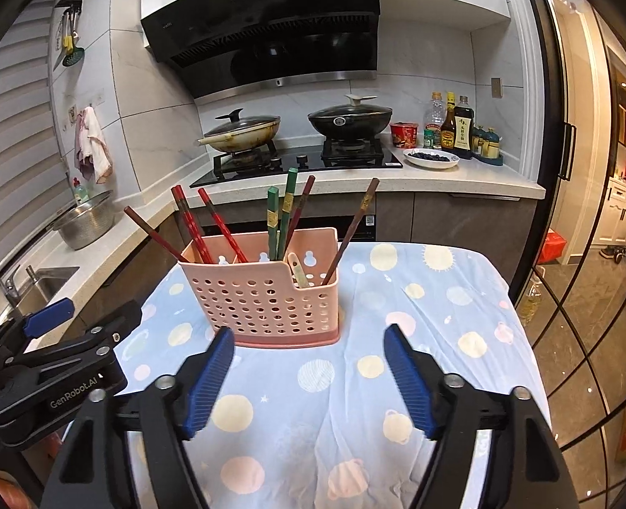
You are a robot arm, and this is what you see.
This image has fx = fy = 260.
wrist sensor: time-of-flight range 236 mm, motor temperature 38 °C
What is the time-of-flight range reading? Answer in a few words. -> 236 mm
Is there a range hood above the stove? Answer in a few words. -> Yes, a black one.
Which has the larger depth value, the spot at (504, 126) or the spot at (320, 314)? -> The spot at (504, 126)
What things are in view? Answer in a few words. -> Basket, chopsticks, tablecloth, pans, stove, bottles, metal bowl, sink
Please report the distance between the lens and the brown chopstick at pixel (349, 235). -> 296 millimetres
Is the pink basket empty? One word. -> No
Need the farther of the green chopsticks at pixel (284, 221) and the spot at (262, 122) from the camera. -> The spot at (262, 122)
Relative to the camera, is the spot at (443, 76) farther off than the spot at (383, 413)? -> Yep
